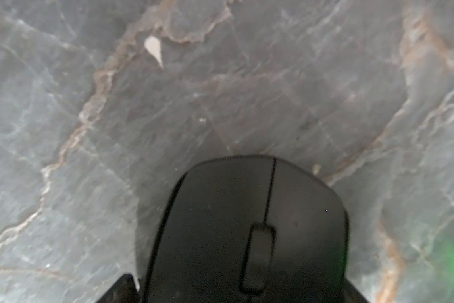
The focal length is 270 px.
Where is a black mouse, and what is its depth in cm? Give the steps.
Location: (242, 247)
Opposite edges: (150, 259), (344, 277)
Size in pixels = √((344 − 150)² + (277 − 259)²) = 195 px
Actual size ≈ 5.7 cm
Depth = focal length × actual size ÷ size in pixels = 270 × 5.7 ÷ 195 = 7.9 cm
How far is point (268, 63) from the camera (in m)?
0.077
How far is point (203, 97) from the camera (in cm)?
8.0
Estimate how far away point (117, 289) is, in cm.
8.2
